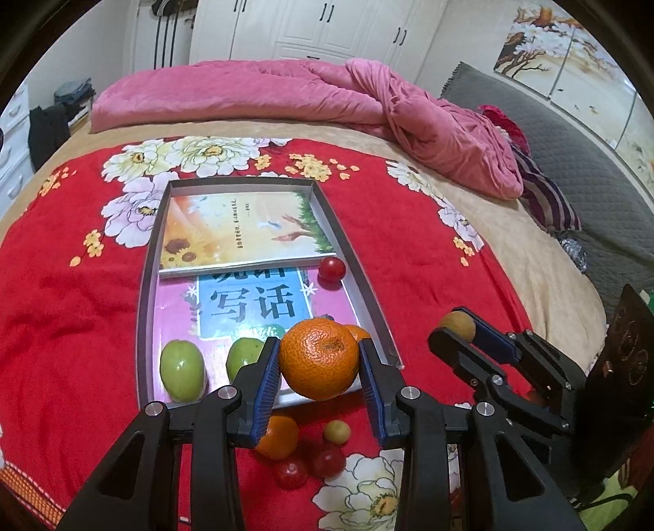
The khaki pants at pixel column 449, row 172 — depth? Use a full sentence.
I don't see any khaki pants in this image.
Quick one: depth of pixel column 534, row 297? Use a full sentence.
Pixel column 534, row 297 appears at a camera distance of 38.7 cm.
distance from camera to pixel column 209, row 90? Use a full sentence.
From the lens, pixel column 209, row 90 is about 48.9 cm away.
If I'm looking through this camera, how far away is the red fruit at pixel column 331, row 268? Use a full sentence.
The red fruit at pixel column 331, row 268 lies at roughly 27.7 cm from the camera.
